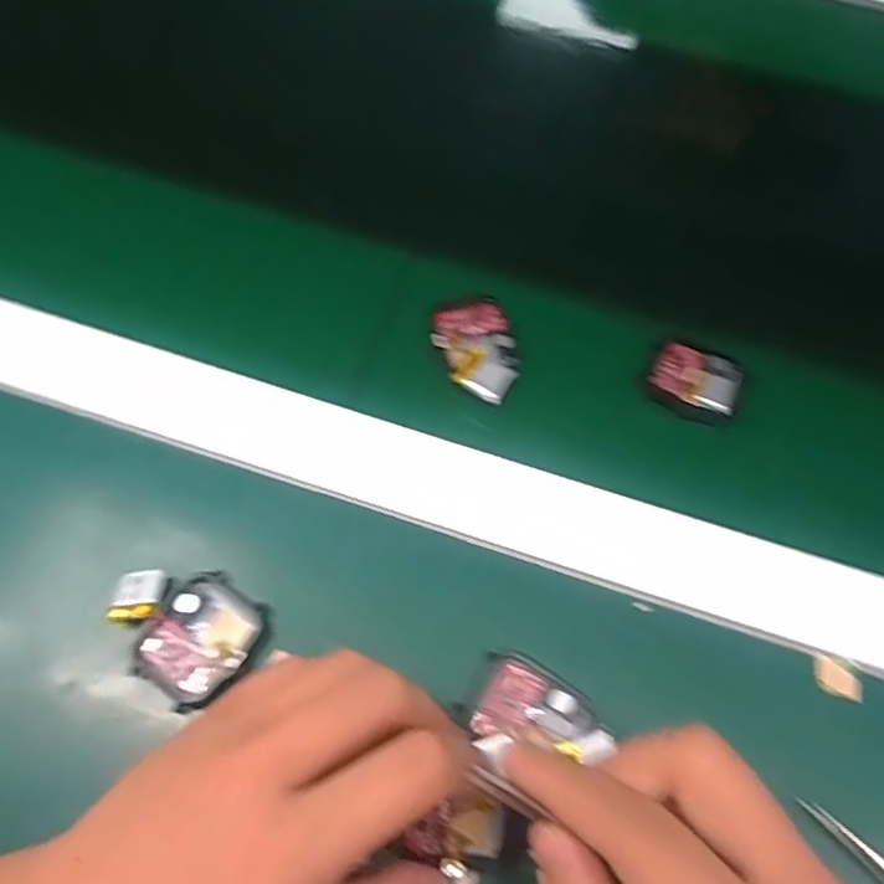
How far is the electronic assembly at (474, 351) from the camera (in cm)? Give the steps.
Edges: (487, 298), (487, 403)
Real size ≈ 5.0 cm
Apparent size = 403 - 298 = 105 px
Focal length ≈ 740 px
Distance from the camera = focal length × real size / apparent size = 740 × 5.0 / 105 = 35.2 cm
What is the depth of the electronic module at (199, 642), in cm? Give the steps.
Edges: (105, 617), (271, 617)
Real size ≈ 6.4 cm
Apparent size = 271 - 105 = 166 px
Distance from the camera = focal length × real size / apparent size = 740 × 6.4 / 166 = 28.5 cm
